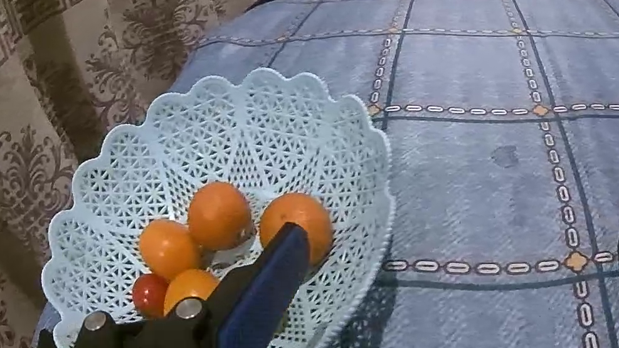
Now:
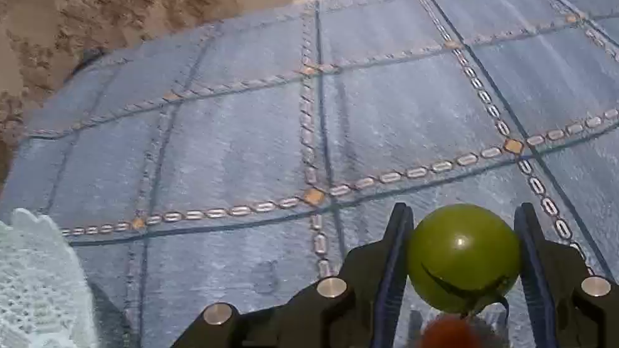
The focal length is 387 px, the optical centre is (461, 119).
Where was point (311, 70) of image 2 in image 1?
[521, 31]
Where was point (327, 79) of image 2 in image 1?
[536, 39]
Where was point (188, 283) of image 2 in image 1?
[433, 153]
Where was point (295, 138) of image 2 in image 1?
[519, 72]
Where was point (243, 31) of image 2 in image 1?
out of view
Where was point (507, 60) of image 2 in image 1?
out of view
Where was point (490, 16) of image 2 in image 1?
out of view
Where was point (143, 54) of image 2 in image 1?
out of view
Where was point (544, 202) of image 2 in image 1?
out of view
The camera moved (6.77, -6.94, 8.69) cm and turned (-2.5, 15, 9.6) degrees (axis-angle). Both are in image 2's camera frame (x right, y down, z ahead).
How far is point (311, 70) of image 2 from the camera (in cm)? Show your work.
Match in image 1: (521, 31)
Lens distortion: too large to triangulate
Depth ~ 30.5 cm
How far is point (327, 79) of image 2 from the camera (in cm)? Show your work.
Match in image 1: (536, 39)
Lens distortion: too large to triangulate
Depth ~ 29.5 cm
